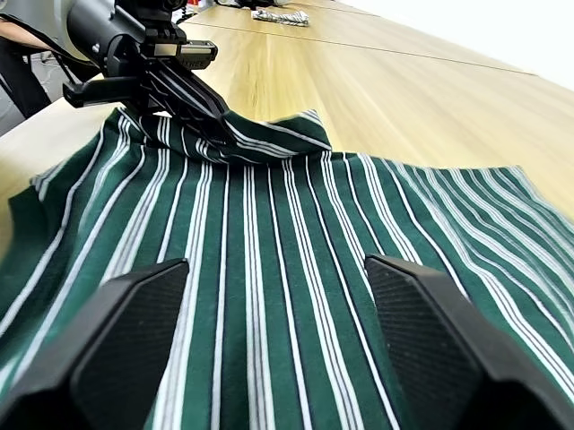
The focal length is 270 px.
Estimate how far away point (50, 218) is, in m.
0.166
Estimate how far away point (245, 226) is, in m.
0.186
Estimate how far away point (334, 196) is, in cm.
21.6
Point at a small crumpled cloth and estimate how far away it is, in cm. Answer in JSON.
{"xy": [279, 17], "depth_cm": 72.5}
